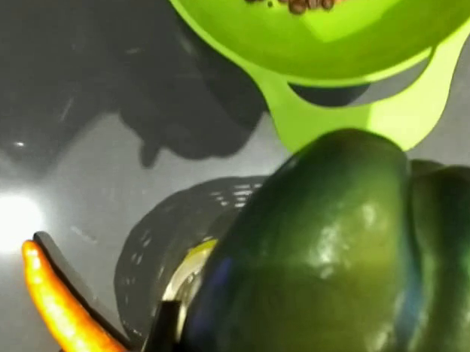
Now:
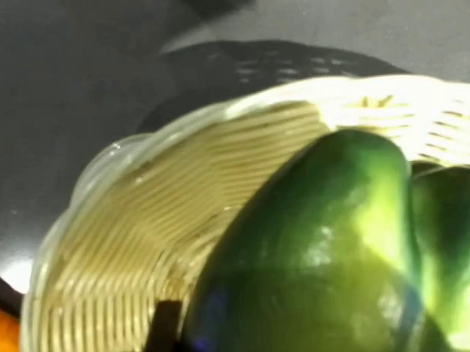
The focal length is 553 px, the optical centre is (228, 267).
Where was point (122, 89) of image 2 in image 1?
[214, 193]
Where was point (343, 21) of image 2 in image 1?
hidden
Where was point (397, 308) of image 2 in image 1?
moved
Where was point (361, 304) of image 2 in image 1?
moved
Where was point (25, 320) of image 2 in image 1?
out of view
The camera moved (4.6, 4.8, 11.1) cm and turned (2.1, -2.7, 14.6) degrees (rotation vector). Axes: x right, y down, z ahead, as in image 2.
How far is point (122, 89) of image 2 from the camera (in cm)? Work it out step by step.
Match in image 1: (214, 193)
Lens distortion: small
With the camera's turn undone = (214, 193) rotated by (-2.1, 2.7, -14.6) degrees = (224, 216)
Disparity in y = 216 - 89 = 127 px
Pixels from centre = 216 - 267 = -51 px
Depth = (focal length · move down - pixels from centre · move ahead) / disparity = (553 · 4.8 - (-51) · 11.1) / 127 = (2654.4 - (-566.1)) / 127 = 3220.5 / 127 = 25.4 cm
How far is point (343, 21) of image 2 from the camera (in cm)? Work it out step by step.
Match in image 1: hidden, so can't triangulate
Depth ≈ 25.4 cm
